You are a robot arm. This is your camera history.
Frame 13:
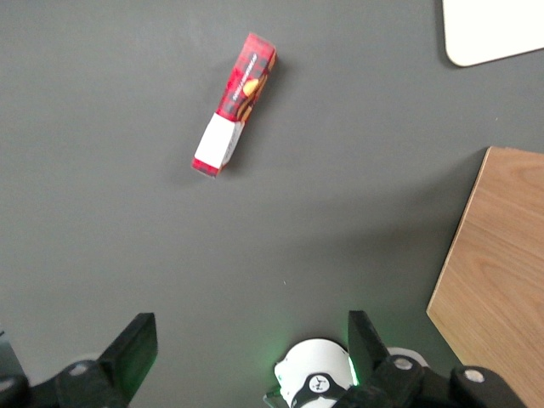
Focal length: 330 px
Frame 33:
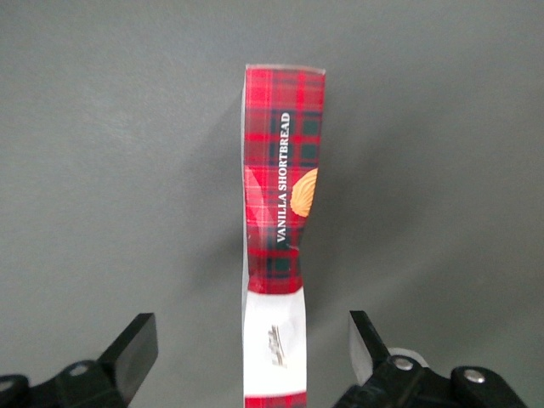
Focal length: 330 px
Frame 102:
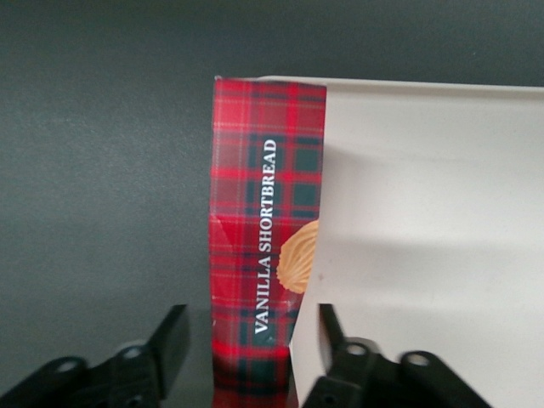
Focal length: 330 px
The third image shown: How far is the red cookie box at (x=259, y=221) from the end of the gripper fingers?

2.4 inches

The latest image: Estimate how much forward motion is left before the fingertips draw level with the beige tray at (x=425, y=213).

2.7 inches

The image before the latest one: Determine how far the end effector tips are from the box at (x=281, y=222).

2.0 inches

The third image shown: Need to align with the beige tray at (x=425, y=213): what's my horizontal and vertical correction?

4.6 inches right, 1.5 inches up

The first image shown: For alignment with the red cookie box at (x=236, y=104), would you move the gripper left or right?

Left

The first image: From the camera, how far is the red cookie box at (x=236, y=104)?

18.7 inches

